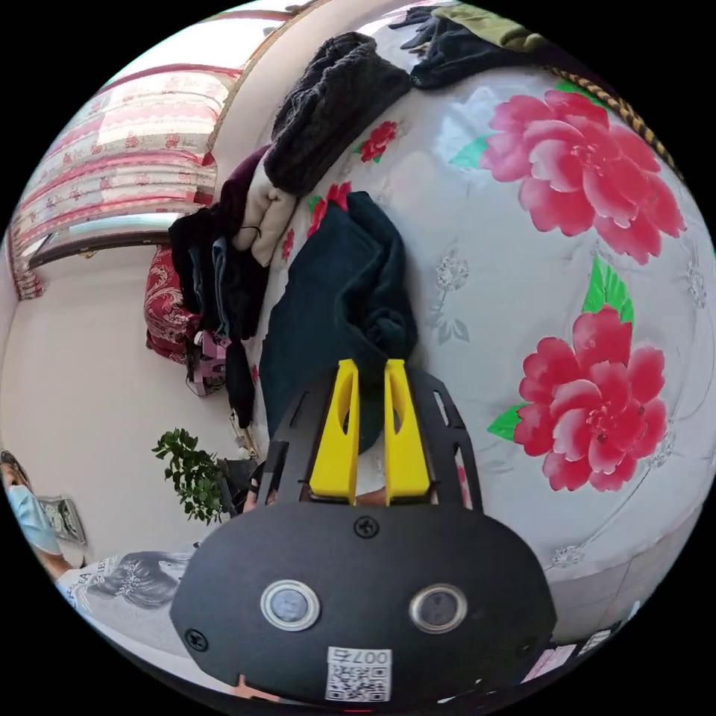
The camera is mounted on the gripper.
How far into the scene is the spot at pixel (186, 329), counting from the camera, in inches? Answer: 36.9
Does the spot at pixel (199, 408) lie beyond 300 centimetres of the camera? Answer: No.
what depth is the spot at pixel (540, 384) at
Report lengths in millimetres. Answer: 127
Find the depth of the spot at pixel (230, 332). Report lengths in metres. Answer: 0.667
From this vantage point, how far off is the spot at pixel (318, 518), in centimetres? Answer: 4.6
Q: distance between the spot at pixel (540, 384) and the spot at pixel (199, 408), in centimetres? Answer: 164.0
